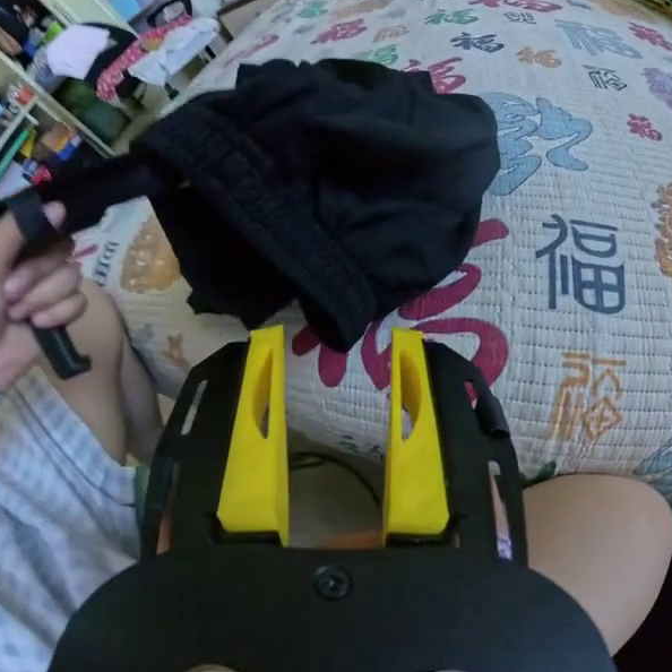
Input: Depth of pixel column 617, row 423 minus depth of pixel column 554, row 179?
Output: -6.0cm
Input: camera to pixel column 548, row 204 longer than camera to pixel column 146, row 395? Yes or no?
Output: no
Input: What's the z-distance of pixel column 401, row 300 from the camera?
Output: 24.1cm
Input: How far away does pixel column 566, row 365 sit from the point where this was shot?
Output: 18.7cm
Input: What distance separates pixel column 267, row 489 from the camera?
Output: 6.5cm
